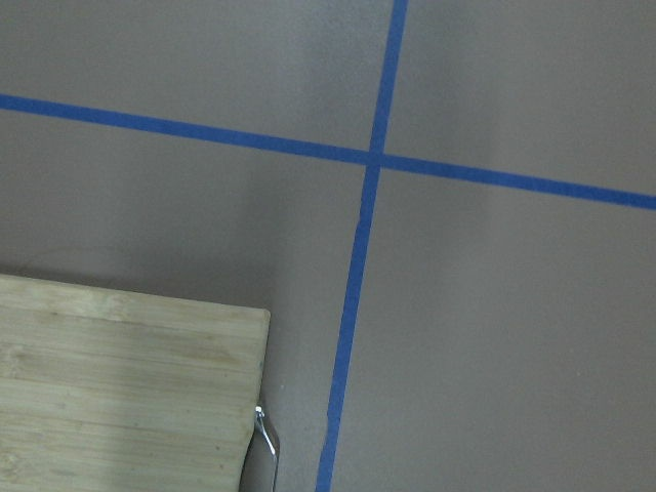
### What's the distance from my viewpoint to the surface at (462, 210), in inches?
13.3 inches

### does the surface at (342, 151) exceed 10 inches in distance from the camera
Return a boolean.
True

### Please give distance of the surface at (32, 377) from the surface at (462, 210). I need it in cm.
31.2 centimetres

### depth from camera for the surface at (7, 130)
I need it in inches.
13.0 inches

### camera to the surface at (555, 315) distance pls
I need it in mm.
337 millimetres

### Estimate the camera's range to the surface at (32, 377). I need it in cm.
31.0 centimetres

